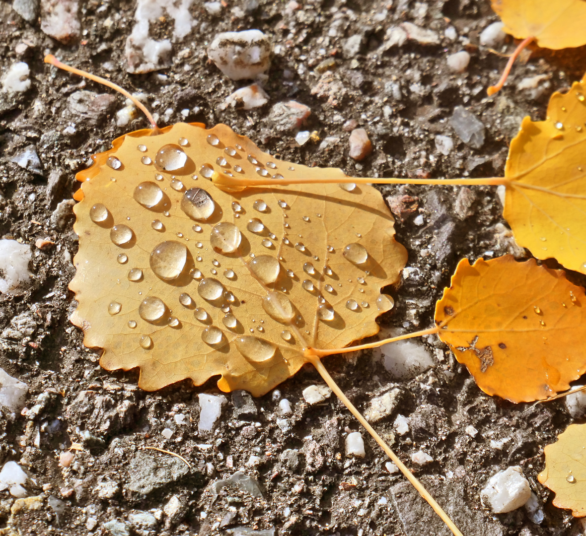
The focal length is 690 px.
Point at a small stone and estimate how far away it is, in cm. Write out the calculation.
Pixel: (241, 53)
Opposite edges: (207, 52), (269, 54)
Span in pixels = √((269 − 207)² + (54 − 52)²) = 62 px
Real span ≈ 1.1 cm
Distance = focal length × real span ÷ span in pixels = 690 × 1.1 ÷ 62 = 12.2 cm
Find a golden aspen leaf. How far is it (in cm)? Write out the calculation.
Pixel: (224, 261)
Opposite edges: (79, 247), (398, 278)
Span in pixels = √((398 − 79)² + (278 − 247)²) = 321 px
Real span ≈ 4.8 cm
Distance = focal length × real span ÷ span in pixels = 690 × 4.8 ÷ 321 = 10.3 cm
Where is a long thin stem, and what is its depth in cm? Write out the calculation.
Pixel: (103, 82)
Opposite edges: (48, 54), (158, 129)
Span in pixels = √((158 − 48)² + (129 − 54)²) = 133 px
Real span ≈ 2.2 cm
Distance = focal length × real span ÷ span in pixels = 690 × 2.2 ÷ 133 = 11.4 cm
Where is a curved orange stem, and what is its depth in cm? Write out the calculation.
Pixel: (509, 66)
Opposite edges: (489, 96), (531, 35)
Span in pixels = √((531 − 489)² + (96 − 35)²) = 74 px
Real span ≈ 1.3 cm
Distance = focal length × real span ÷ span in pixels = 690 × 1.3 ÷ 74 = 12.1 cm
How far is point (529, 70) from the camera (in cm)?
12.5
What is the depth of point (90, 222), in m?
0.10
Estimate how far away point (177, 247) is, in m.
0.10
